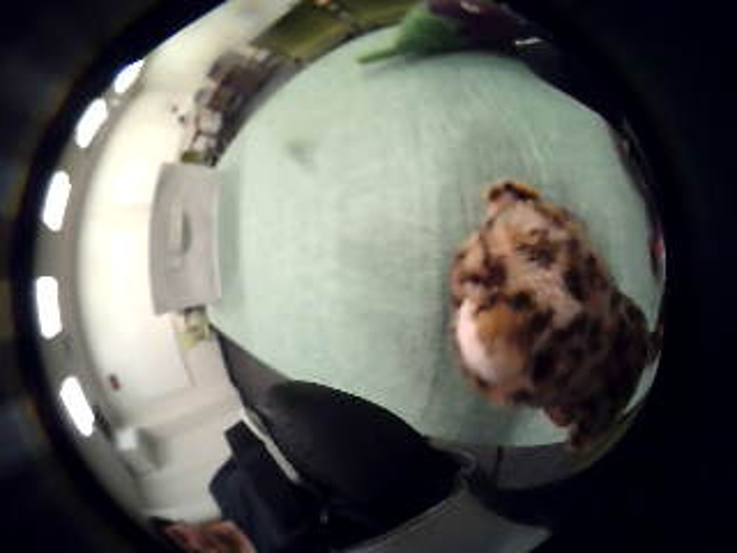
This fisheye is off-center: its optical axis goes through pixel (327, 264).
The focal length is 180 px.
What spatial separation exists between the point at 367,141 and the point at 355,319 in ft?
0.469

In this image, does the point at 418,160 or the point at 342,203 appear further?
the point at 342,203

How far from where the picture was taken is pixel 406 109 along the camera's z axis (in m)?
0.098

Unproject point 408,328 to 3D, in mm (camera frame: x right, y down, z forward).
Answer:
(56, 44, 114)

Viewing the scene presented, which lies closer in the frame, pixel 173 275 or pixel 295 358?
pixel 295 358

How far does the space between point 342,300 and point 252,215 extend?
184 millimetres

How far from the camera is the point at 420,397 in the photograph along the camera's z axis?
105 mm

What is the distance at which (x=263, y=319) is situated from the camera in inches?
9.41

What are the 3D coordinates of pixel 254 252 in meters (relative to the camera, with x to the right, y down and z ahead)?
(-0.103, -0.018, 0.241)

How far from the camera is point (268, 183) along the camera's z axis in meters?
0.211

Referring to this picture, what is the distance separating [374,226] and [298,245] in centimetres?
8.3

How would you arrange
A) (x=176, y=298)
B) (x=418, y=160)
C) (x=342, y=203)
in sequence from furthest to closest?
(x=176, y=298) → (x=342, y=203) → (x=418, y=160)

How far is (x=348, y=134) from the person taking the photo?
0.131 meters

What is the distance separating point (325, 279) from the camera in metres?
0.158

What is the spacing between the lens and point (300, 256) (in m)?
0.177

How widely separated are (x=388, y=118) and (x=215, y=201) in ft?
1.297

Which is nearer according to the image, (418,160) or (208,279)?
(418,160)

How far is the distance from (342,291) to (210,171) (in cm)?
42.5

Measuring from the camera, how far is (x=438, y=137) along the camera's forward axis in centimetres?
8.9

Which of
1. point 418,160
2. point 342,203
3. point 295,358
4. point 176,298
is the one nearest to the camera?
point 418,160

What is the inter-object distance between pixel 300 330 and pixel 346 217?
128 mm

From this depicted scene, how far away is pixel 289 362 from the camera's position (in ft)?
0.684

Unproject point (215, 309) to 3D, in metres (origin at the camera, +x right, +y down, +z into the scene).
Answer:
(-0.292, 0.117, 0.408)
